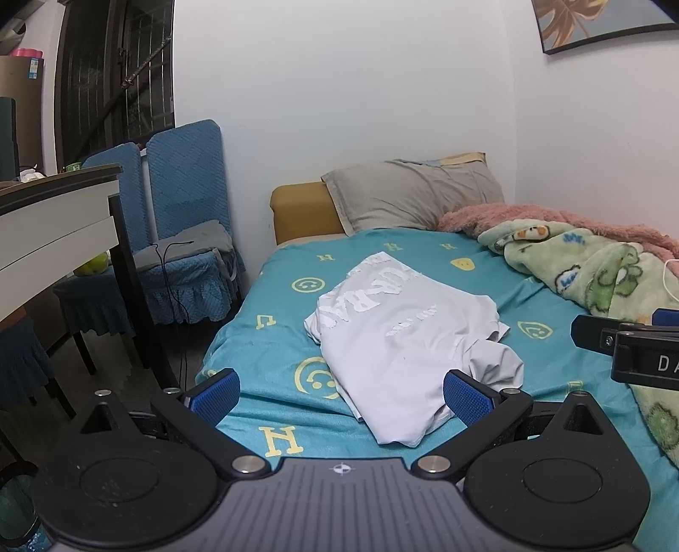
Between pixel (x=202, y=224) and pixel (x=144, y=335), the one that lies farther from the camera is pixel (x=202, y=224).
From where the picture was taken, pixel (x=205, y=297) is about 100 cm away.
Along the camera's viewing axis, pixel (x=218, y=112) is 112 cm out.
